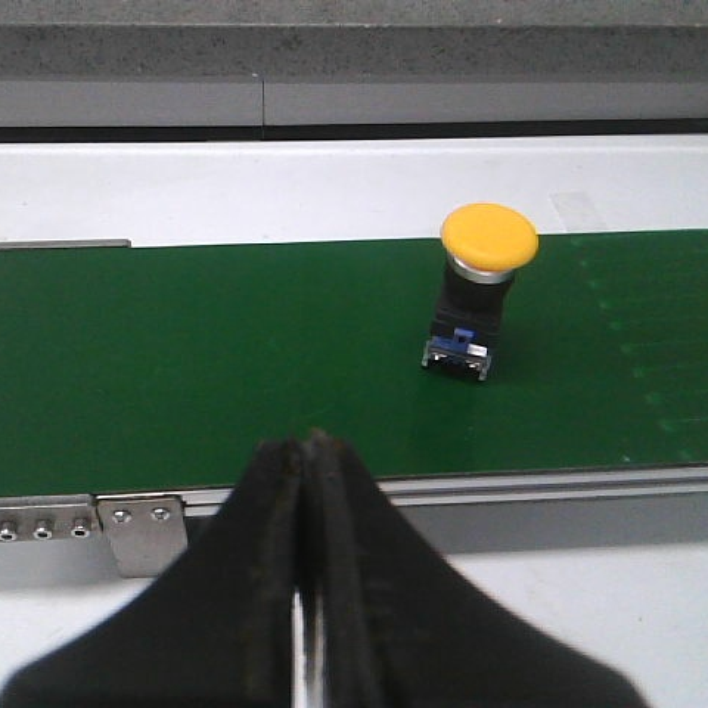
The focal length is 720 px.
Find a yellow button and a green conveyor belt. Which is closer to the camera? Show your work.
Yellow button: pixel (487, 236), depth ≈ 30.2 cm
Green conveyor belt: pixel (114, 369), depth ≈ 33.5 cm
Depths: 30.2 < 33.5
Closer: yellow button
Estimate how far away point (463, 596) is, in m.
0.07
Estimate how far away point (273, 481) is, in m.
0.09
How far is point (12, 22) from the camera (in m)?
0.50
